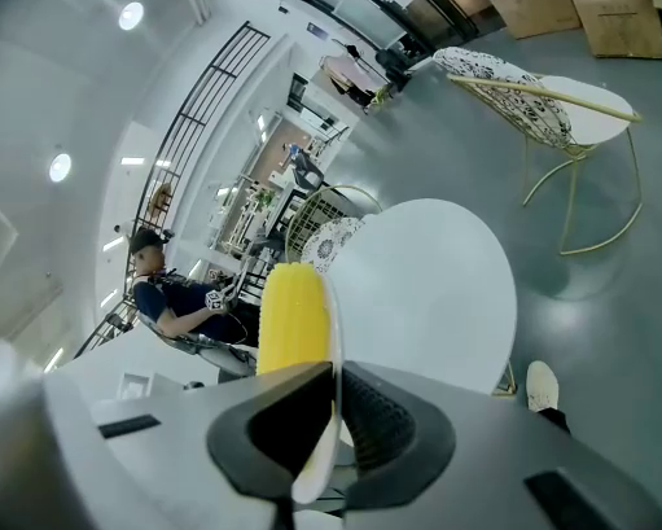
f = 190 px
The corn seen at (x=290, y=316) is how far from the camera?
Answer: Approximately 13 cm.
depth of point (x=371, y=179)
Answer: Approximately 224 cm.
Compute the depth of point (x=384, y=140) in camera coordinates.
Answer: Approximately 238 cm.
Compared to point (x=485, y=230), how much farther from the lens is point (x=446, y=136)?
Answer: Approximately 115 cm.
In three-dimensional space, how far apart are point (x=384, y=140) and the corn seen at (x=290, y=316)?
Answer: Approximately 295 cm.
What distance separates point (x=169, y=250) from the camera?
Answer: Approximately 409 cm.
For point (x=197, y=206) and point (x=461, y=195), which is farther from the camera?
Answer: Point (x=197, y=206).
